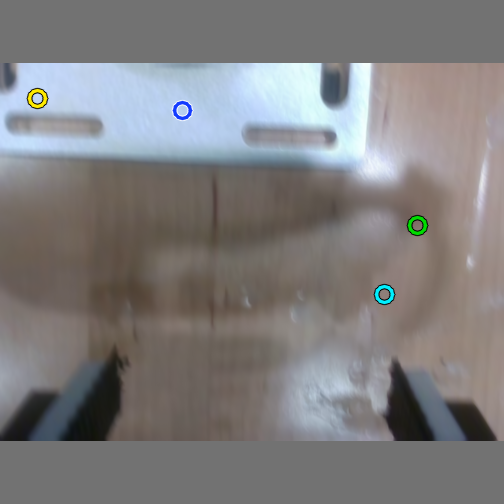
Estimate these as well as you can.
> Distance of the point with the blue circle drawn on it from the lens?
Roughly 16.1 centimeters
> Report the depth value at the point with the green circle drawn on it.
Roughly 17.2 centimeters
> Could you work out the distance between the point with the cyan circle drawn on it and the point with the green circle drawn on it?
Roughly 2.7 centimeters
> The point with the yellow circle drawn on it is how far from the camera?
Roughly 15.9 centimeters
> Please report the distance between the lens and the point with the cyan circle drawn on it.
Roughly 17.5 centimeters
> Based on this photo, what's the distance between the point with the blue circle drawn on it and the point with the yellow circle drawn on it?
Roughly 4.7 centimeters
